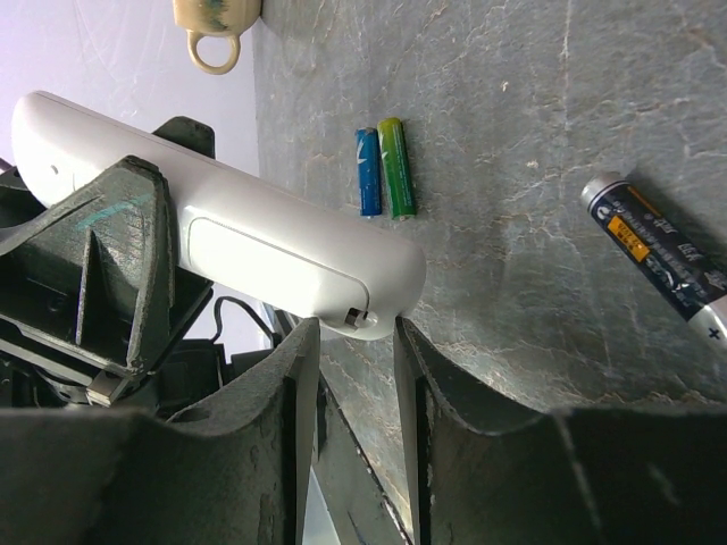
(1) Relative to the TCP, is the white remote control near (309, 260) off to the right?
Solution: No.
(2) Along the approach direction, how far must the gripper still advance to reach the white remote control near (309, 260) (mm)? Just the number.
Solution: 8
